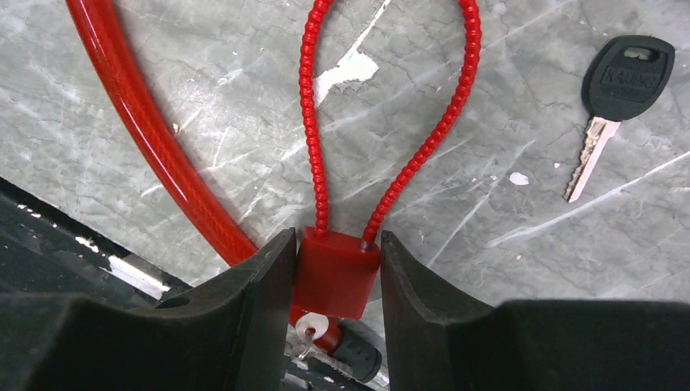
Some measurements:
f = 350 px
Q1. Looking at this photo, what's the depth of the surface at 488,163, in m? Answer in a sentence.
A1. The surface at 488,163 has a depth from the camera of 0.143 metres.

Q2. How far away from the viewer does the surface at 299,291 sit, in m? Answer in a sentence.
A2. Measured from the camera, the surface at 299,291 is 0.143 metres away.

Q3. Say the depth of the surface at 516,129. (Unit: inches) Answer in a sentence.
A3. The distance from the camera to the surface at 516,129 is 5.4 inches.

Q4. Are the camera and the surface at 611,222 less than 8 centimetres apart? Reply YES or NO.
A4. NO

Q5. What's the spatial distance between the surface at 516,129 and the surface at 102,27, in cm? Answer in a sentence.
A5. The segment joining the surface at 516,129 and the surface at 102,27 has a length of 15.5 centimetres.

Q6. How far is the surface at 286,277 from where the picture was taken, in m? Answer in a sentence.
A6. Along the camera's viewing axis, the surface at 286,277 is 0.118 metres out.

